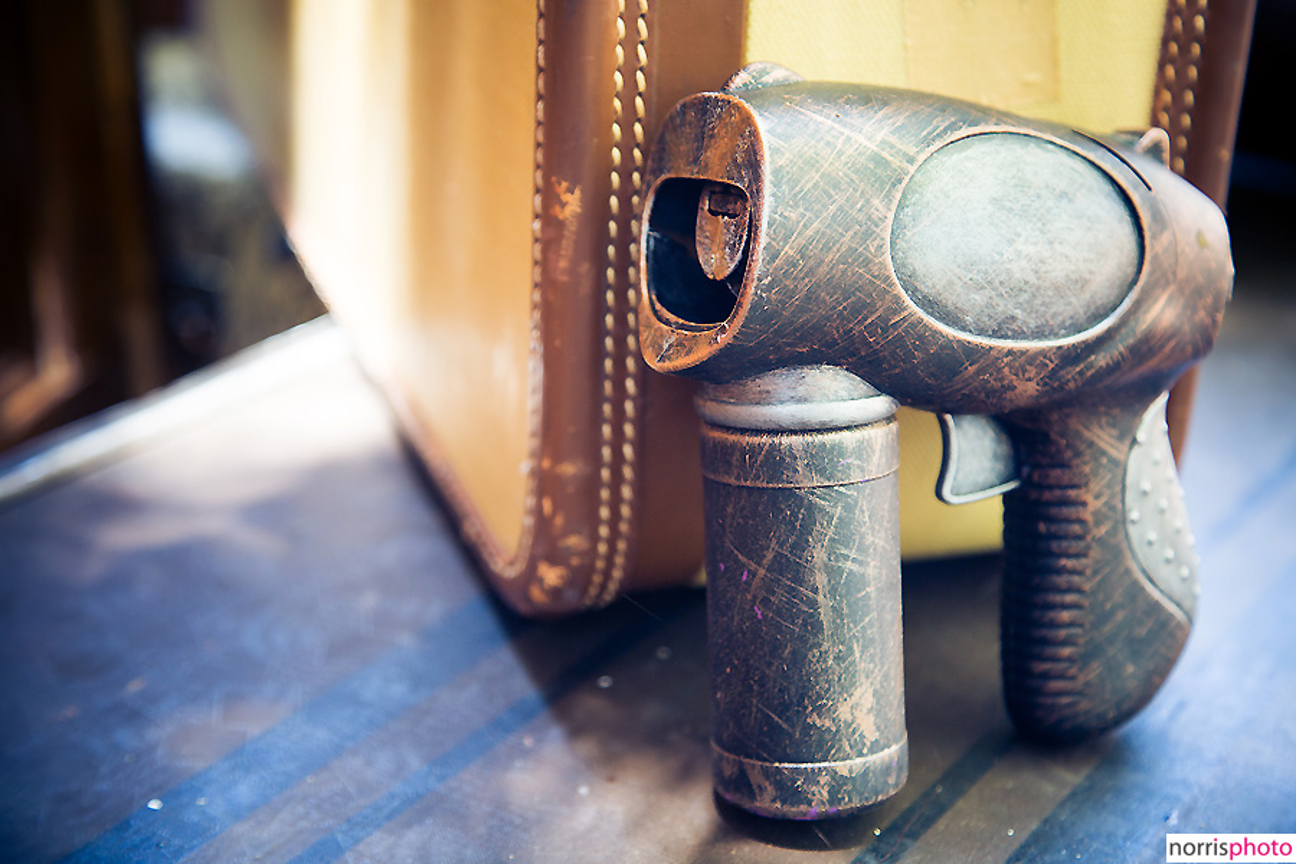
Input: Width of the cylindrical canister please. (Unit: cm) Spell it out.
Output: Four centimetres
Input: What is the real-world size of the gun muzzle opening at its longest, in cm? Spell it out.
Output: Three centimetres
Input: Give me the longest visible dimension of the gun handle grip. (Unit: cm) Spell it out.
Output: Eight centimetres
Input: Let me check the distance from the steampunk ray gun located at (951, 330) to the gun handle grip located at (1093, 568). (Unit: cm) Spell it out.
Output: Seven centimetres
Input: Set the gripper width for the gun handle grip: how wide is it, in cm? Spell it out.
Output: Four centimetres
